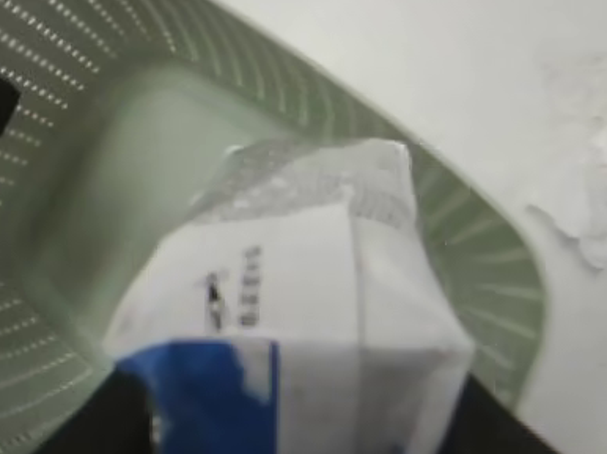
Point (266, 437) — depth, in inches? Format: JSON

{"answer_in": 3.2}

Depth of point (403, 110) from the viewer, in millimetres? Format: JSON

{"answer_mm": 345}

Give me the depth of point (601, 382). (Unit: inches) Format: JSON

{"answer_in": 12.8}

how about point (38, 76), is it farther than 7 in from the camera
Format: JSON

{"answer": true}

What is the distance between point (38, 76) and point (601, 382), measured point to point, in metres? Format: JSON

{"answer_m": 0.272}

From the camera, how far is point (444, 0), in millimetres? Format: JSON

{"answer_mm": 348}

